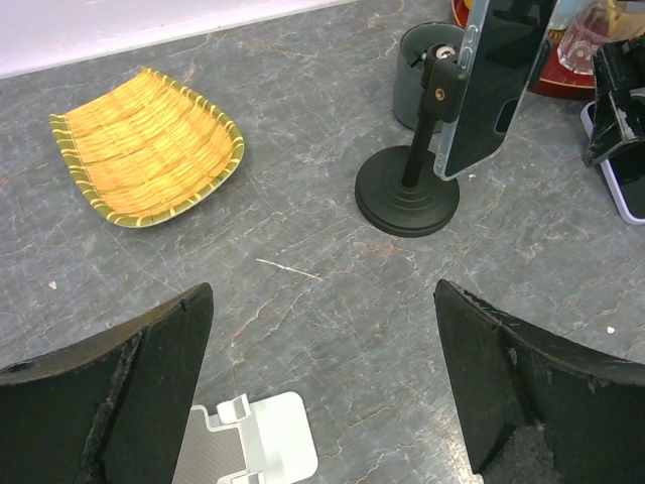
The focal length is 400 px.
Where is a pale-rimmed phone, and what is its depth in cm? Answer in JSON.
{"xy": [505, 47], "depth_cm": 24.5}
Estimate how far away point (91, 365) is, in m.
0.076
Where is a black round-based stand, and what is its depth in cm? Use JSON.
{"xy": [401, 211], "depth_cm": 40.3}
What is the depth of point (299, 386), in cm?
34.2
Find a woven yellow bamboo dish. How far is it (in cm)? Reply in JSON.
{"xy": [148, 148], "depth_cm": 45.0}
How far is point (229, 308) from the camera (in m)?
0.374
